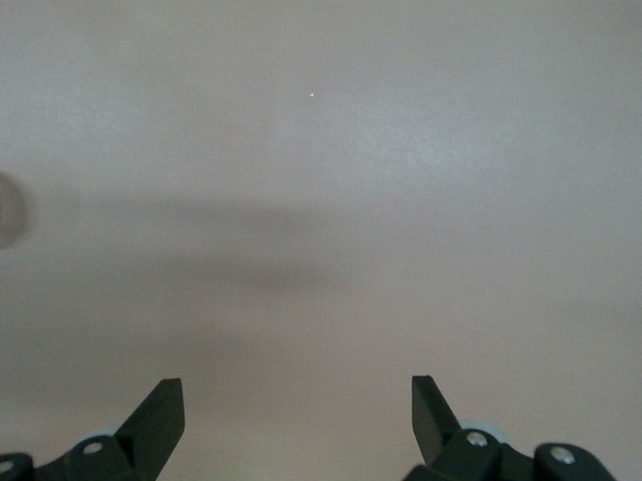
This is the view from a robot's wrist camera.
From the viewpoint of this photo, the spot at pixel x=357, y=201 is fifty-six centimetres away.
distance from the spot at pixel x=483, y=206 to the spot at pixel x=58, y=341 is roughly seventy centimetres
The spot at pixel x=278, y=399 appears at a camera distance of sixty-two centimetres.
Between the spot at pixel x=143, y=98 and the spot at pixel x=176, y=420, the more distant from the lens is the spot at pixel x=143, y=98.
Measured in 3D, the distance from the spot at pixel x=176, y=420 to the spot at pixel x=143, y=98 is fifty-three centimetres.
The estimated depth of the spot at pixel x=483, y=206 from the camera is fifty-five centimetres.
